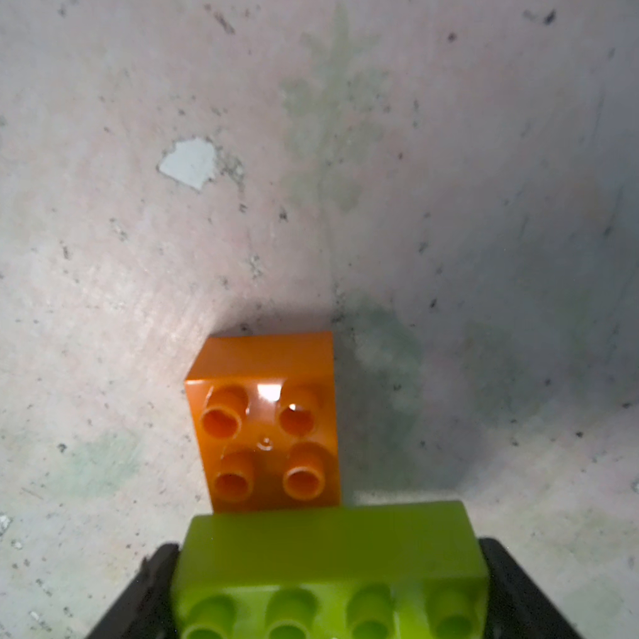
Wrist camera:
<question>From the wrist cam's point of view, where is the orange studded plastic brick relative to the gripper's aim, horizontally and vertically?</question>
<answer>Translate 1.1 cm to the left and 3.0 cm up.</answer>
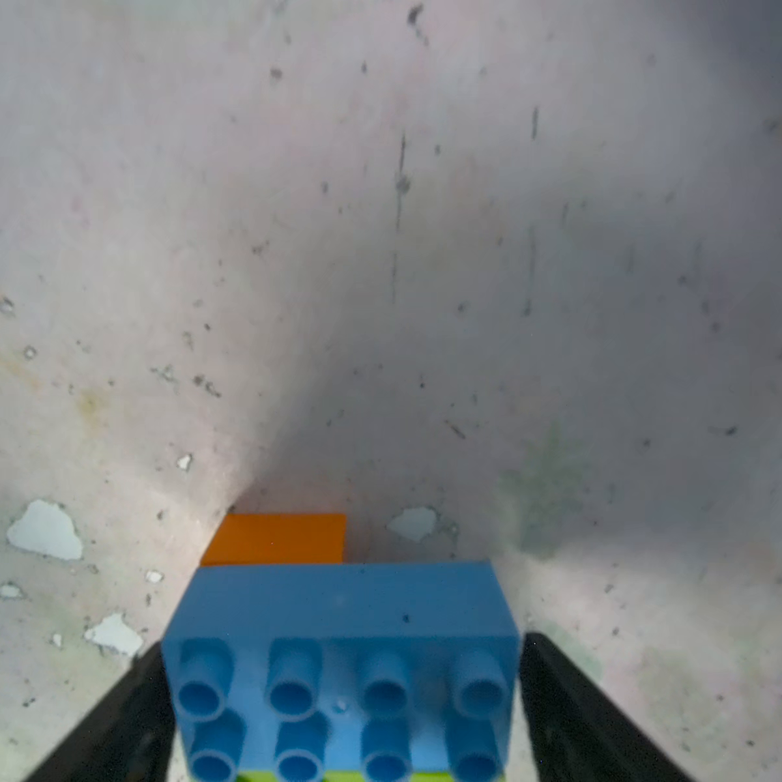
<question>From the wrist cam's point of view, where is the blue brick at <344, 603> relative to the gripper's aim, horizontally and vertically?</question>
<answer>Translate 0.1 cm to the right and 1.7 cm up.</answer>
